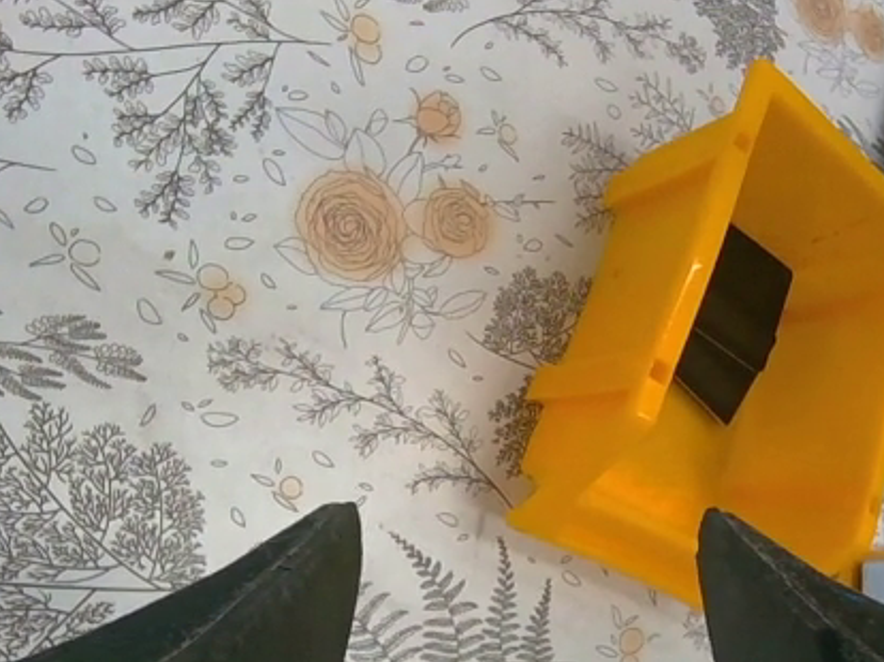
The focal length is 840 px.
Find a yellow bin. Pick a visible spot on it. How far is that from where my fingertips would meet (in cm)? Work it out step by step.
Where the fingertips would meet: at (526, 527), depth ≈ 14.9 cm
Yellow bin: at (831, 214), depth ≈ 34.5 cm
Forward = object depth − fingertip depth = 34.5 − 14.9 = 19.6 cm
Right of the fingertips ≈ 12.4 cm
Down from the fingertips ≈ -10.5 cm
Straight-line distance = √(forward² + right² + down²) = √(19.6² + 12.4² + (-10.5)²) = 25.5 cm
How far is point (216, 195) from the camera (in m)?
0.268
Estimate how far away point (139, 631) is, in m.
0.088
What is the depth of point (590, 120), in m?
0.347
